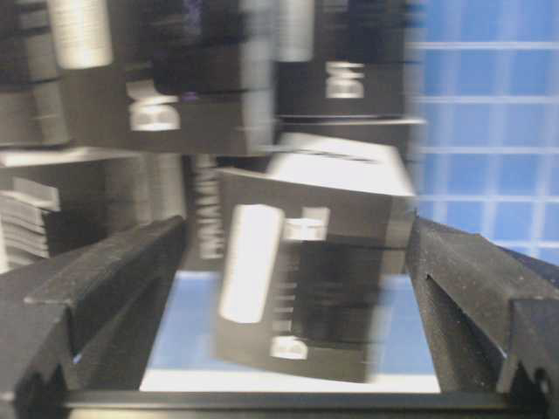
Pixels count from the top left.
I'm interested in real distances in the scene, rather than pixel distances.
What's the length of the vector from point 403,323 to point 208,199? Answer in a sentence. Going straight from point 403,323 to point 208,199 covers 5.7in.
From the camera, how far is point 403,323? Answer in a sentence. The depth of point 403,323 is 10.1in.
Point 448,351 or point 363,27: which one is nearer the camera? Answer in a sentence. Point 448,351 and point 363,27 differ in depth, and the closer of them is point 448,351.
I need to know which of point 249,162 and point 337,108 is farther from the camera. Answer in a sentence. Given point 249,162 and point 337,108, the farther one from the lens is point 337,108.
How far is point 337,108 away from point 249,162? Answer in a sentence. The real-world distance between point 337,108 and point 249,162 is approximately 2.3in.
